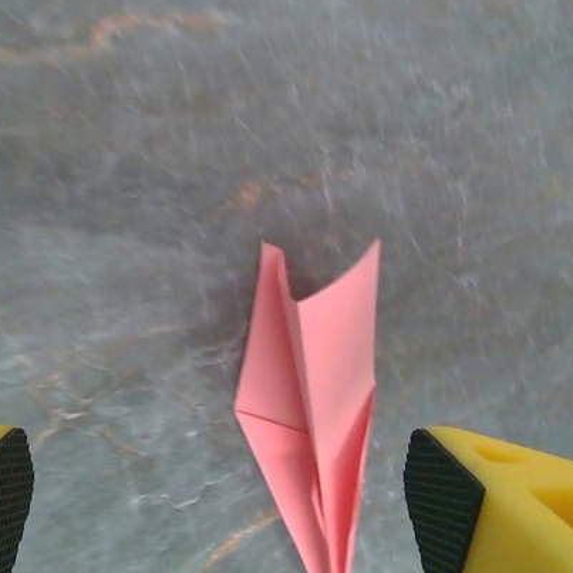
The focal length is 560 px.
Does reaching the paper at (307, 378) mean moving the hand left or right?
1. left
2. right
2.
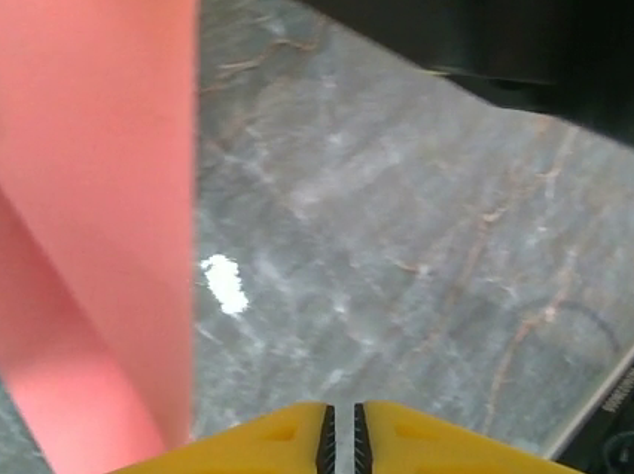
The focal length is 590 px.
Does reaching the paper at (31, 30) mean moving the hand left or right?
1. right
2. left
2.
